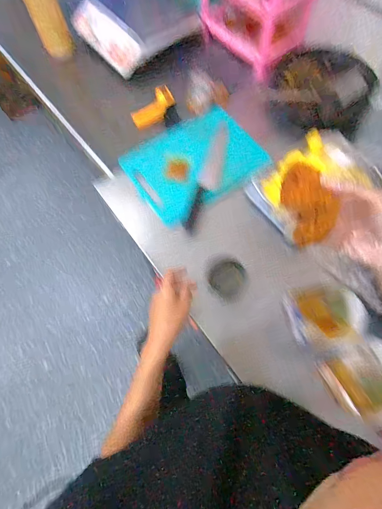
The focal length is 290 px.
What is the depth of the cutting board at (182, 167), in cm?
74.1
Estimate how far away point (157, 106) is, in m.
0.82
